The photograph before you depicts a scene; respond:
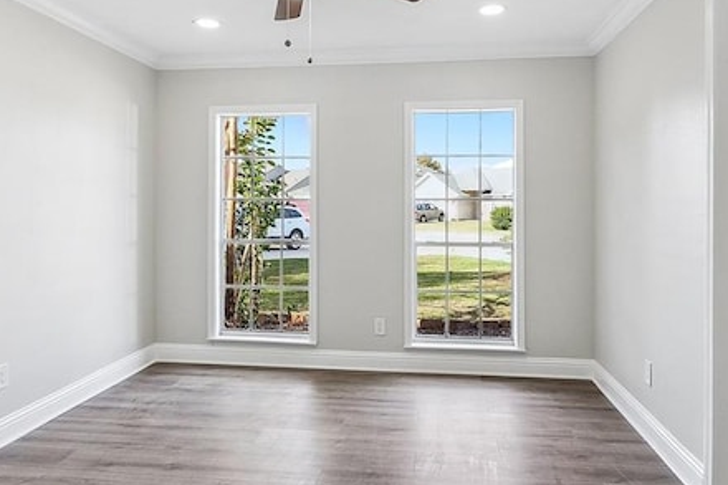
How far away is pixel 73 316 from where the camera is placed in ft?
12.1

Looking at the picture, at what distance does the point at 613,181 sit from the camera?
3.66m

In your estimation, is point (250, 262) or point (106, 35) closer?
point (106, 35)

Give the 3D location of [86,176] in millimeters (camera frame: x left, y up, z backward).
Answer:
(1907, 463, -3742)

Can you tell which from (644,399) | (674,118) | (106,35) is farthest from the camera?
(106,35)

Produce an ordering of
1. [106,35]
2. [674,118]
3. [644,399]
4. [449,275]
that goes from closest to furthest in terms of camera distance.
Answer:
[674,118]
[644,399]
[106,35]
[449,275]

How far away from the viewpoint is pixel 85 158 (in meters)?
3.72

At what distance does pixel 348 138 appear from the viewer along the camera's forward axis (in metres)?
4.36

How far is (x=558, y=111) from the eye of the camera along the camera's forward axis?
4.11m

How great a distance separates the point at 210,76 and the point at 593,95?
3112mm

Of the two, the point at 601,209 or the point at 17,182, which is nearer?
the point at 17,182

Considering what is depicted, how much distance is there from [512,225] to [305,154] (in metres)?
1.82

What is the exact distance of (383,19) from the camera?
3.51 metres

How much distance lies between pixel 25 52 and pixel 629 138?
3.70 metres

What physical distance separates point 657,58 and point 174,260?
3855mm

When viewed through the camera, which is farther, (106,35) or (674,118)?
(106,35)

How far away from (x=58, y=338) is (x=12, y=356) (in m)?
0.38

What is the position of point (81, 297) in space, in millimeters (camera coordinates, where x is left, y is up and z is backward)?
(1919, -364, -3755)

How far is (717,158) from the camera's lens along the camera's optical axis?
7.43 ft

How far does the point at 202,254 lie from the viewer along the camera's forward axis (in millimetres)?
4598

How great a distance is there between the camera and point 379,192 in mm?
4344

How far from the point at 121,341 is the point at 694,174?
4.00 metres

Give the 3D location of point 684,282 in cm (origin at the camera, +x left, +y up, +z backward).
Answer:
(-157, -19, -262)
